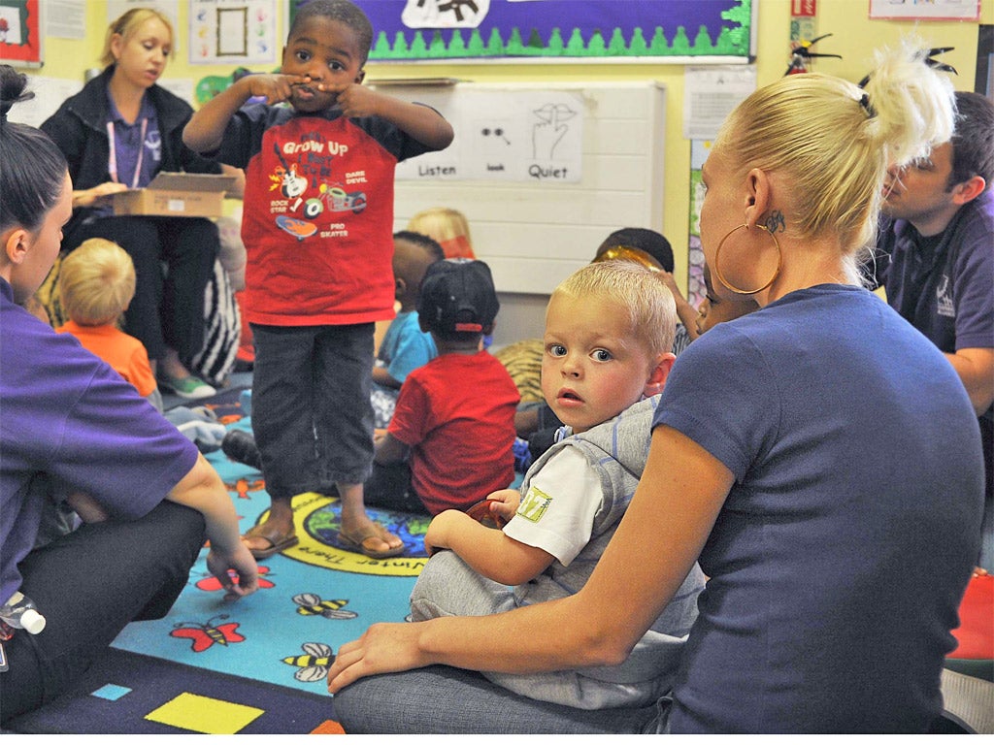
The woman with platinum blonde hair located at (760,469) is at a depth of 1.8 m.
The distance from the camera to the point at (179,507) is 2.5 m.
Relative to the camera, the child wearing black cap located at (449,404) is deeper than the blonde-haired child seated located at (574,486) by 1.2 m.
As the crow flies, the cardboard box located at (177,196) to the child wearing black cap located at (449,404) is 1.7 m.
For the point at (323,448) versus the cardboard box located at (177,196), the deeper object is the cardboard box located at (177,196).
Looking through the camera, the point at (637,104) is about 4.9 m away.
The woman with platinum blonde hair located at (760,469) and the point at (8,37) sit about 3.9 m from each other.
